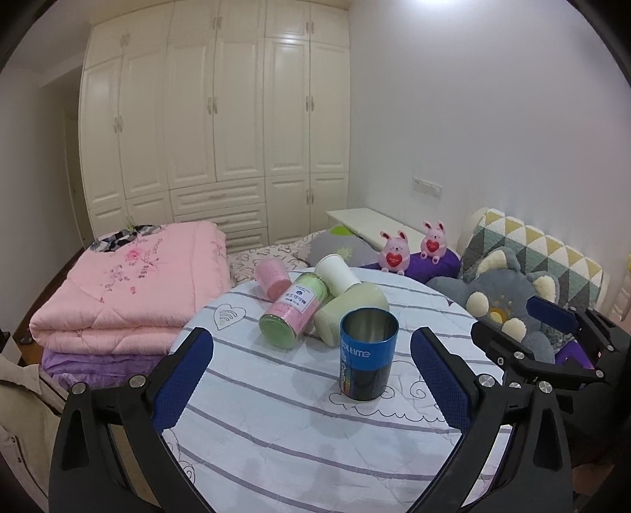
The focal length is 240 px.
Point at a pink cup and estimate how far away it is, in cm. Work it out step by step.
Location: (270, 273)
Edge pixels: (260, 285), (285, 268)
Span in the image = √((285 - 260)² + (285 - 268)²) = 30 px
Real span ≈ 5.9 cm
Distance from the camera = focal length × real span / span in the image = 240 × 5.9 / 30 = 47.2 cm
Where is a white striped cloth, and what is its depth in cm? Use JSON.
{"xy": [268, 435], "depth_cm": 22.2}
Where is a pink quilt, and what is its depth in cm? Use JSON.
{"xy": [128, 300], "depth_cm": 66.8}
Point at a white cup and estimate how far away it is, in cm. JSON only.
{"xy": [331, 268], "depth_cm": 45.3}
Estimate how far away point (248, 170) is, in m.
1.805
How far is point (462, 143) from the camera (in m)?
1.014
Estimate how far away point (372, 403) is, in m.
0.263
